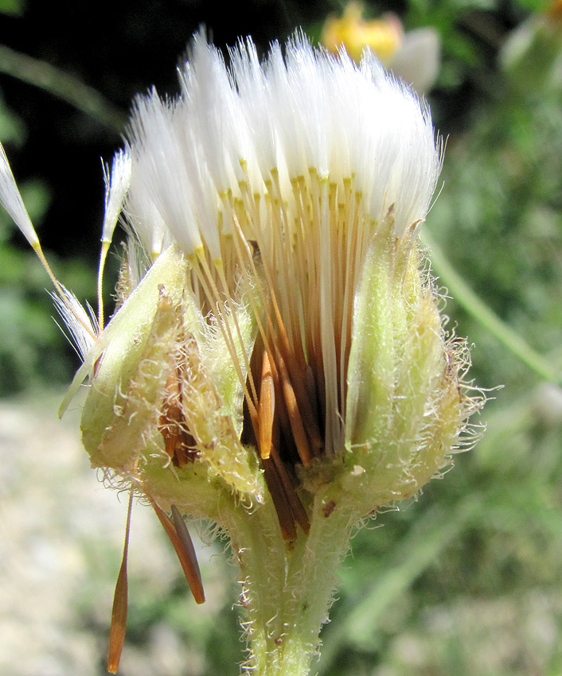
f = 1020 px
Can you tell how far the spot at x=216, y=455 is from the camera? Roughly is fine.
about 4 centimeters
How far into the scene is the spot at x=364, y=339, counting from the camera? Roughly is fine.
about 4 centimeters
distance from camera to the slender brown seed near x=120, y=604? Roughly is fine.
about 4 centimeters
Let me know the depth of the plant stem near x=290, y=584. Roughly is fine.
about 4 centimeters
Find the distance between the green involucral bract near x=399, y=378 and the plant stem near x=290, y=584. Roughly is fine.
about 1 centimeter
The green involucral bract near x=399, y=378 — depth? Roughly is fine.
about 4 centimeters
